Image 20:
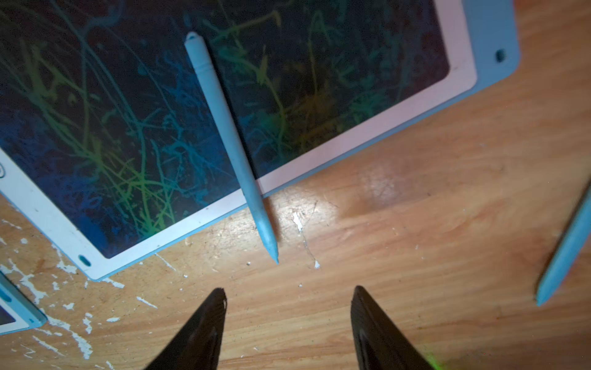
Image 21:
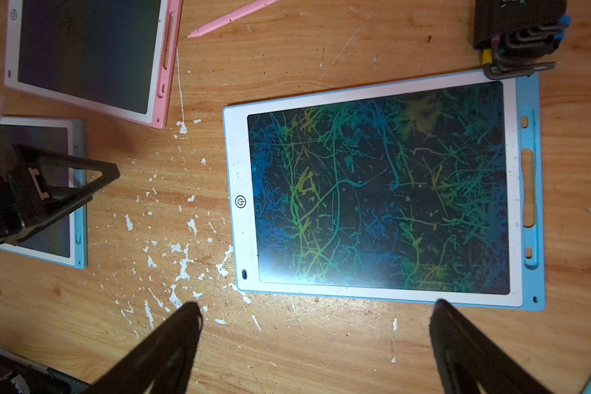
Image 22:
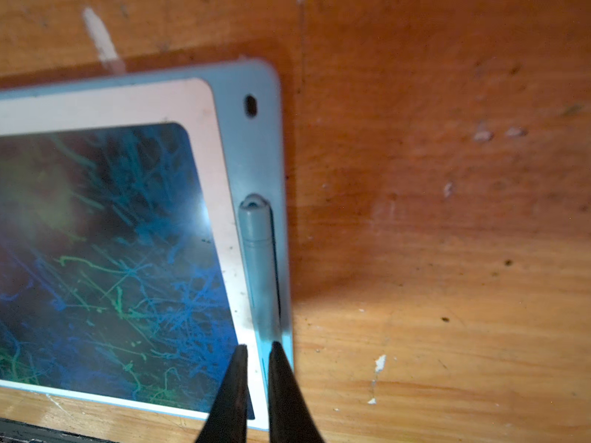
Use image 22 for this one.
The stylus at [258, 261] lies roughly 3.9 cm from the fingertips.
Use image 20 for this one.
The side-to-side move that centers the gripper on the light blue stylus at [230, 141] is 3.2 cm left.
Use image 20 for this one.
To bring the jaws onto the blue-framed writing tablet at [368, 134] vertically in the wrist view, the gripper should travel 6.1 cm up.
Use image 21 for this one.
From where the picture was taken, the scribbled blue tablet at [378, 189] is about 22.8 cm away.
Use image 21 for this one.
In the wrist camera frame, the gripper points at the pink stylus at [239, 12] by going up.
